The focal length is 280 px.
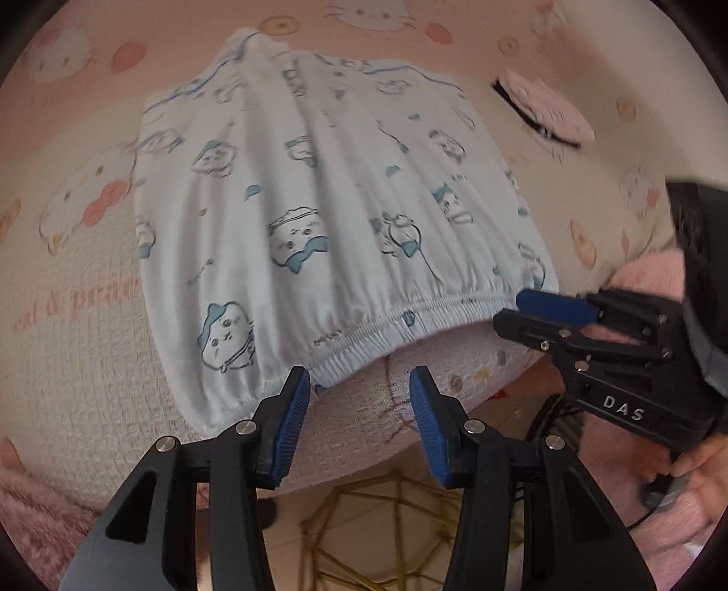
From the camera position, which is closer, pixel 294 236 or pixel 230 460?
pixel 230 460

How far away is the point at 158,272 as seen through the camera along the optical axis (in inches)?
5.75

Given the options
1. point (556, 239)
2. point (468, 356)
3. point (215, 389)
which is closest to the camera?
point (215, 389)

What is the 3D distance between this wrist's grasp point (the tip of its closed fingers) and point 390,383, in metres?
0.057

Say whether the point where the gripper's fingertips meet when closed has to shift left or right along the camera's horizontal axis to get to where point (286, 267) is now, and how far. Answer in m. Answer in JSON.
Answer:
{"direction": "left", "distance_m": 0.043}

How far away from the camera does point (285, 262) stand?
0.158m

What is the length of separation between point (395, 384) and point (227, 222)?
15.4 centimetres

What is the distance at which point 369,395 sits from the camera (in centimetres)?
17.5

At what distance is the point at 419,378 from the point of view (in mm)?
105

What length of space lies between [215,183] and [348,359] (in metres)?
0.153

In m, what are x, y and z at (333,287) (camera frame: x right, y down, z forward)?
(-0.016, -0.009, 0.160)

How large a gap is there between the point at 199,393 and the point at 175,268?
3.10 inches

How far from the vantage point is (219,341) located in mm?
140

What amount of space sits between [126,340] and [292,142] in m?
0.195

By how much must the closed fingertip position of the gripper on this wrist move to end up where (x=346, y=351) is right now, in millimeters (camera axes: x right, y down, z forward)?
(-8, -8, 24)

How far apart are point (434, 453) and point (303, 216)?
149 millimetres

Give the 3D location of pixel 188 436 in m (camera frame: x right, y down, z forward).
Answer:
(-0.114, 0.088, 0.143)

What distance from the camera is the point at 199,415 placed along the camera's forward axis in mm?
127

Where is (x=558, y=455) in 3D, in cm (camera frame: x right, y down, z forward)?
(5.7, 4.5, 5.8)

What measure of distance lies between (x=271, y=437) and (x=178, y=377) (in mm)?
95

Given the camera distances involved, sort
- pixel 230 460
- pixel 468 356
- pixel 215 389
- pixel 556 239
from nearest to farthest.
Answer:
pixel 230 460 → pixel 215 389 → pixel 468 356 → pixel 556 239

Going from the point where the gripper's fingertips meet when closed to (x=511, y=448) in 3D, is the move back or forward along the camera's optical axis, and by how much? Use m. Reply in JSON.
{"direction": "back", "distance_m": 0.063}

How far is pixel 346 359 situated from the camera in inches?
6.03

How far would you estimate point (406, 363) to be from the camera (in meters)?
0.186

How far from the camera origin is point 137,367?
0.146 m

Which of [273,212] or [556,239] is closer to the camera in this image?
[273,212]

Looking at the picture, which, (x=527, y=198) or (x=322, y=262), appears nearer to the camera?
(x=322, y=262)
